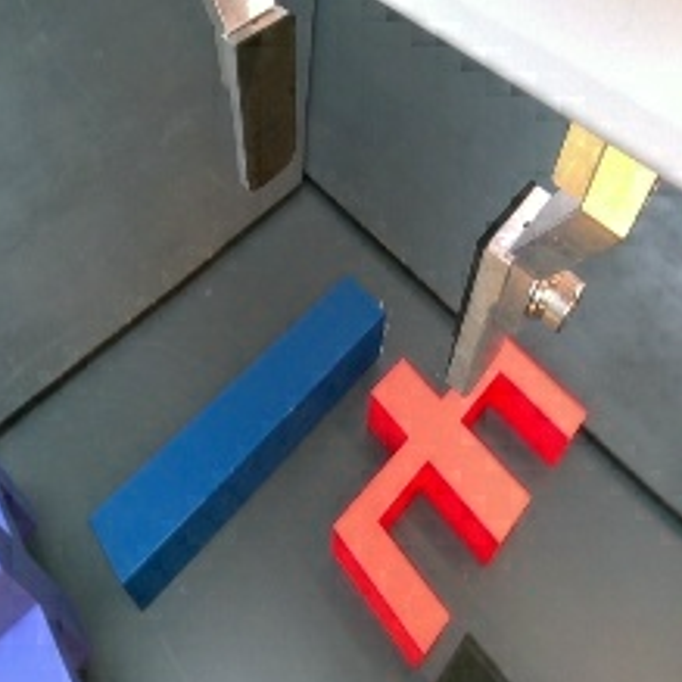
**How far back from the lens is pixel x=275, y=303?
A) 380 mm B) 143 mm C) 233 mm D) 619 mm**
A

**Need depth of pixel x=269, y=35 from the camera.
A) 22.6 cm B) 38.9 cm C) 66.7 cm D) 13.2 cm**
D

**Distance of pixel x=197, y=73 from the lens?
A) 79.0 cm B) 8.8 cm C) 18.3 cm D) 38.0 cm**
D

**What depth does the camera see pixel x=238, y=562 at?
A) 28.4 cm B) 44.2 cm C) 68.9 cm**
A

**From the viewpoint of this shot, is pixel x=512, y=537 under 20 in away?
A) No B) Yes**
B

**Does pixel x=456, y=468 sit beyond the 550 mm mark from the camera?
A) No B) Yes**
A

